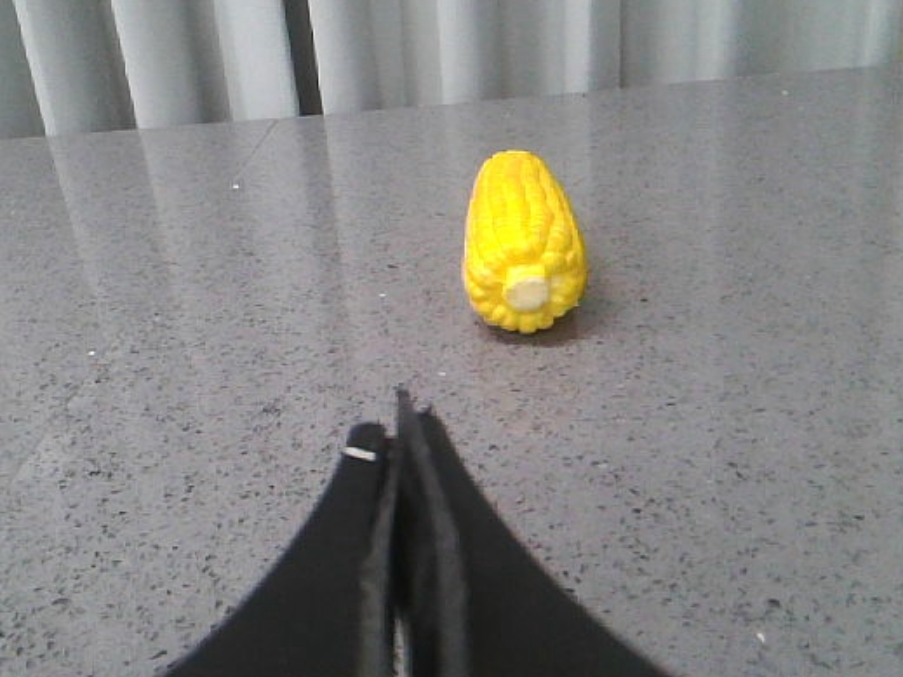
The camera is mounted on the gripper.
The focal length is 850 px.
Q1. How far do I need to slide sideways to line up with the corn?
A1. Right 0.050m.

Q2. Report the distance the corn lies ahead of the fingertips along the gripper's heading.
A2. Around 0.218m.

